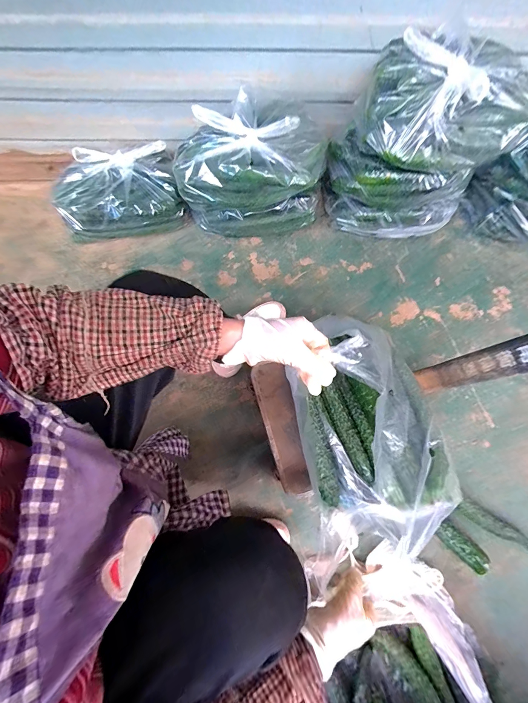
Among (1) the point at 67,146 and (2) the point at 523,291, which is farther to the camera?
(1) the point at 67,146

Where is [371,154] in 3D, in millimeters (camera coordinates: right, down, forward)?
(265, -488, 727)

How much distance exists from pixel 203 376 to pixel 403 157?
70.1cm

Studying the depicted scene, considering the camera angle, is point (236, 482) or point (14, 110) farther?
point (14, 110)

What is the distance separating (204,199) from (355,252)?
18.95 inches

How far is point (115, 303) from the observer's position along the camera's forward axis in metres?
0.300

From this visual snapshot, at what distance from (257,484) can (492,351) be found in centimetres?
57.4

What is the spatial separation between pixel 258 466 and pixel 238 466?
0.049 m

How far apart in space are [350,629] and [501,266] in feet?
3.399

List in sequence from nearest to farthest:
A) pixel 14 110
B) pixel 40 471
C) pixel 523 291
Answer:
pixel 40 471, pixel 523 291, pixel 14 110

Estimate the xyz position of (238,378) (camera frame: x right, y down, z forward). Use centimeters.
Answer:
(-6.9, 7.2, 80.0)

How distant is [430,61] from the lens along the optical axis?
57.7 cm

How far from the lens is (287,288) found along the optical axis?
2.915 ft

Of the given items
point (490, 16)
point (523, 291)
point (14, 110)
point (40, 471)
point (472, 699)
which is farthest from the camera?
point (14, 110)

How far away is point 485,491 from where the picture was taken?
2.411ft

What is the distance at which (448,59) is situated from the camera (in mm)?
565

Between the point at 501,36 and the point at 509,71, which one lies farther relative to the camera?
the point at 501,36

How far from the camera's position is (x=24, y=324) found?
0.799 ft

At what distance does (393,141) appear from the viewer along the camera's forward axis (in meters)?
0.643

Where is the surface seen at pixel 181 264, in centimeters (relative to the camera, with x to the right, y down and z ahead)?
(-26.3, -27.9, 94.0)

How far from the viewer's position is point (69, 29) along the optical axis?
0.888 metres

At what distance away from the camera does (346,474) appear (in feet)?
1.855

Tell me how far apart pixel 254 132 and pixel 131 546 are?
0.846m
